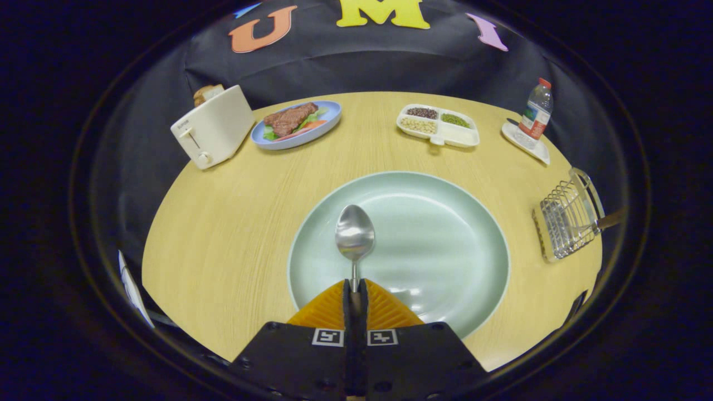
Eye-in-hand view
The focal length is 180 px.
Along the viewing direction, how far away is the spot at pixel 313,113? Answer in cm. 33.5 centimeters
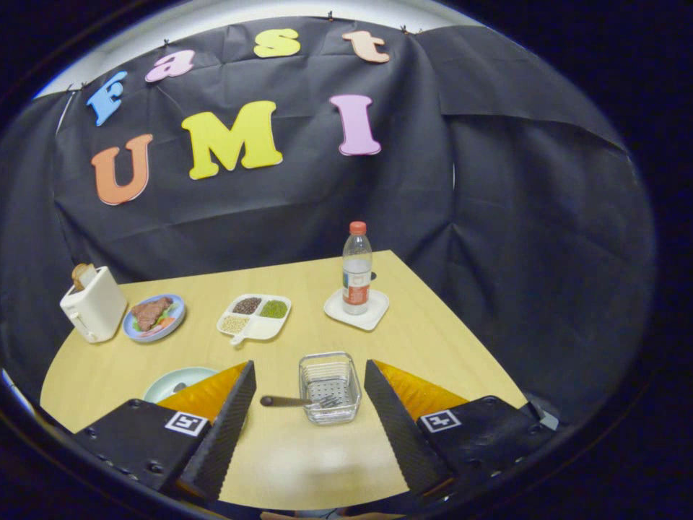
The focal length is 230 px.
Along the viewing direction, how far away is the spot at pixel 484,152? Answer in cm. 66.3 centimeters
